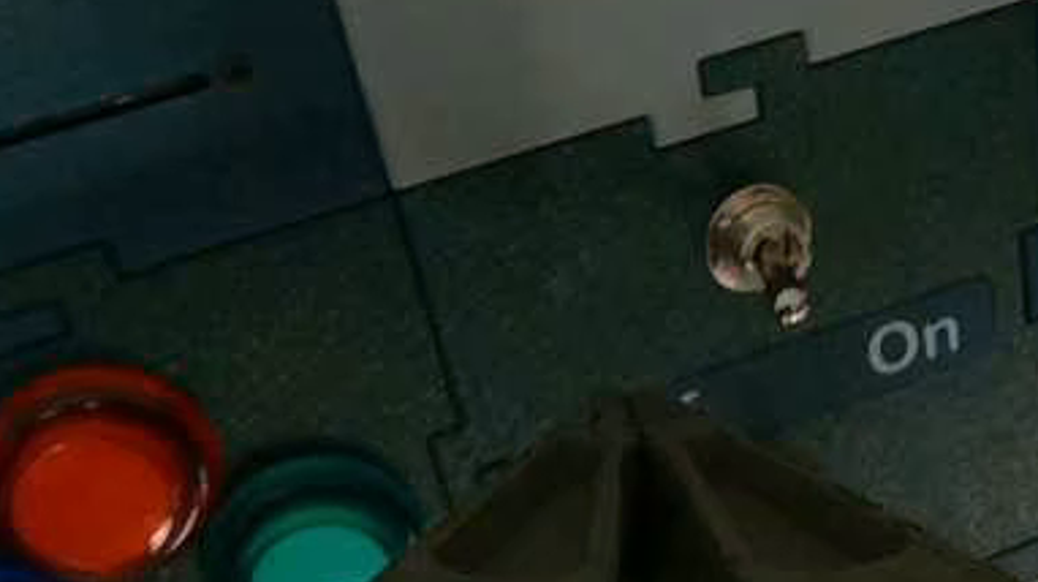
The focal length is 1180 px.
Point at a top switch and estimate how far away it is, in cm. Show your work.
Position in the image: (756, 243)
Edge pixels: (706, 253), (810, 256)
Span in pixels = sqrt((810 - 706)^2 + (256 - 253)^2) = 104 px
Physical span ≈ 1.5 cm
Distance from the camera = focal length * physical span / span in pixels = 1180 * 1.5 / 104 = 17.0 cm
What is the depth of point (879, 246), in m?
0.184
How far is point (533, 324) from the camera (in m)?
0.174
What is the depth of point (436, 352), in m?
0.171
